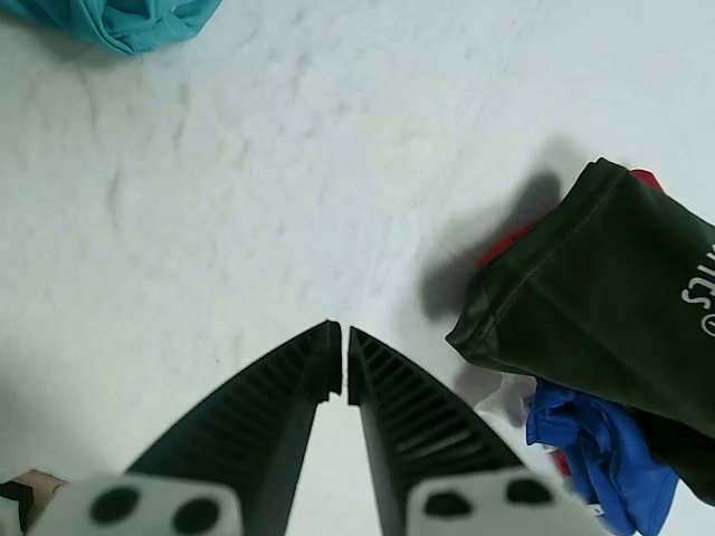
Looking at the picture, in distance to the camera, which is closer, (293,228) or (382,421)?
(382,421)

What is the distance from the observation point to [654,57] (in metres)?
0.337

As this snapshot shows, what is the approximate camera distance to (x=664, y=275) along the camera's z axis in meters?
0.253

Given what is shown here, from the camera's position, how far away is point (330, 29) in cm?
27.1

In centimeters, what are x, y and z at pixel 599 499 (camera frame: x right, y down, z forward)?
(12.7, 12.7, 27.8)

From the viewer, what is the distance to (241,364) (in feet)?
0.870

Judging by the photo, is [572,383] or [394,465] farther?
[572,383]

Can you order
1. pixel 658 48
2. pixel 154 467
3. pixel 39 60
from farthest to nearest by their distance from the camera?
1. pixel 658 48
2. pixel 39 60
3. pixel 154 467

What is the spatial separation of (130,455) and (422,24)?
0.911ft

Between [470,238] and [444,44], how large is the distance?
0.113 metres

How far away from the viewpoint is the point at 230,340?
0.263 meters

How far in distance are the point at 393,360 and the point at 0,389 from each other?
0.212m

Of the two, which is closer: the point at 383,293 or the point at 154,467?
the point at 154,467

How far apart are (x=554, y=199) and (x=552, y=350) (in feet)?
0.373

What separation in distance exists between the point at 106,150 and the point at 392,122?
0.484 ft

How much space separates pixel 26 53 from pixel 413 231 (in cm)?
20.8

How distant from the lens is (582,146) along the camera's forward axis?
324 millimetres

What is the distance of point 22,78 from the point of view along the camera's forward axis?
22.9 cm

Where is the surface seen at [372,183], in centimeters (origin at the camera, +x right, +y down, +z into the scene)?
(0.2, -4.8, 28.3)

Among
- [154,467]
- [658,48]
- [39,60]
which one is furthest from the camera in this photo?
[658,48]

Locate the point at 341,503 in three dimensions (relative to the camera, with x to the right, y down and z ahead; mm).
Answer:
(-15, 133, 286)

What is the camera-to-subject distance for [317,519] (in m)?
0.282

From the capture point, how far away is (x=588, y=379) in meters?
0.240
